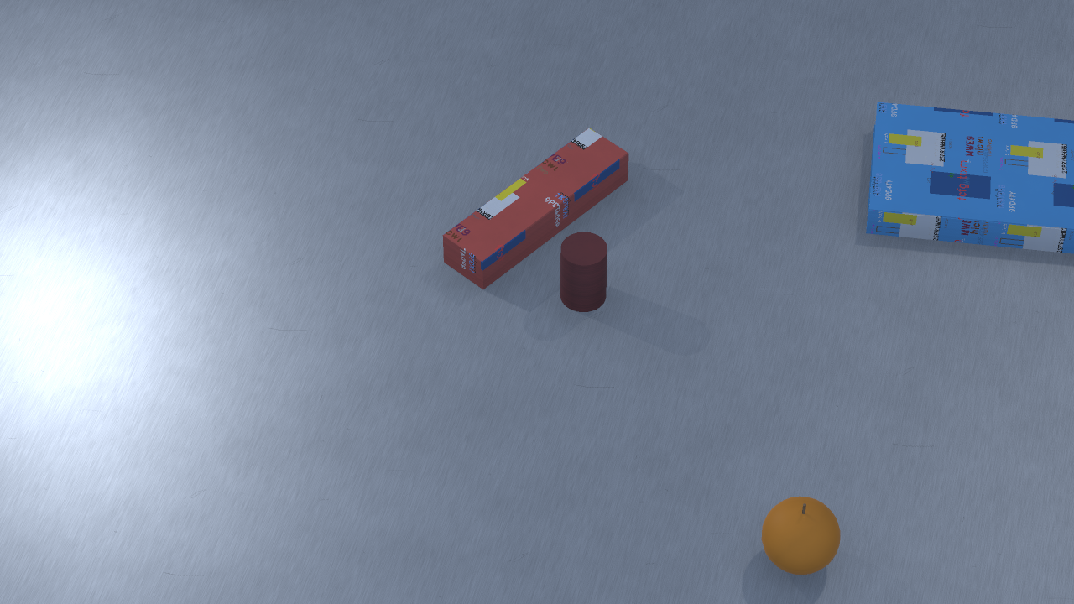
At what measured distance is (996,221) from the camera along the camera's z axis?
225.4cm

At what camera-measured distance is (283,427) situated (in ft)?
6.999

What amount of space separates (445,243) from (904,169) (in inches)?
16.13

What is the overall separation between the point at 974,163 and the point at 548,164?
1.231 ft

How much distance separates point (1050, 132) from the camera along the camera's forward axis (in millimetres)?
2330

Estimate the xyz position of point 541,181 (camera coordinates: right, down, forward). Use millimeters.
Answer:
(4, -105, 2278)

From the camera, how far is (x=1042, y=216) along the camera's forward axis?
7.408 ft

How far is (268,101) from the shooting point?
2.400m

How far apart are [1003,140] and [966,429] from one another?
1.048 feet

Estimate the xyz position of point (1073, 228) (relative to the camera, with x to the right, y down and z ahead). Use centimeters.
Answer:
(46.1, -6.3, 224.8)

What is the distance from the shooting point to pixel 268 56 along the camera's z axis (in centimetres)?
244.2

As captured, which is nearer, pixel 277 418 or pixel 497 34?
pixel 277 418

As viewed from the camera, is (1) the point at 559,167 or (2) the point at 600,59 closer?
(1) the point at 559,167

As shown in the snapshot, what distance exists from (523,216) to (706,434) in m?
0.264

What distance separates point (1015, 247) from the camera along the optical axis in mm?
2271

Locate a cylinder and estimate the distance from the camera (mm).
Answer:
(583, 272), 2185 mm

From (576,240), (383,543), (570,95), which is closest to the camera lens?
(383,543)

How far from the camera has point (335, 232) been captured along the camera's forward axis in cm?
228.5
